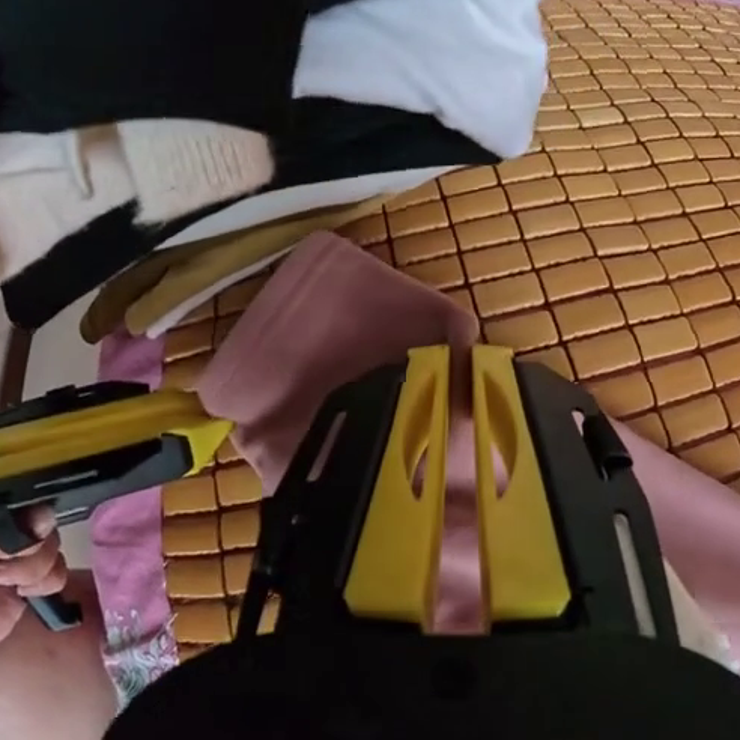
The spot at x=394, y=600 nearer to the lens than the spot at x=187, y=372? (yes/no)
yes

What's the camera depth reading for the spot at x=399, y=548?
2.7 inches

Which is at a greater distance from the camera, the spot at x=530, y=539 or the spot at x=585, y=336?
the spot at x=585, y=336

How far off is the spot at x=585, y=336 from the spot at x=187, y=372?
9.3 inches

The spot at x=399, y=548 to the spot at x=530, y=539, how far?
0.9 inches

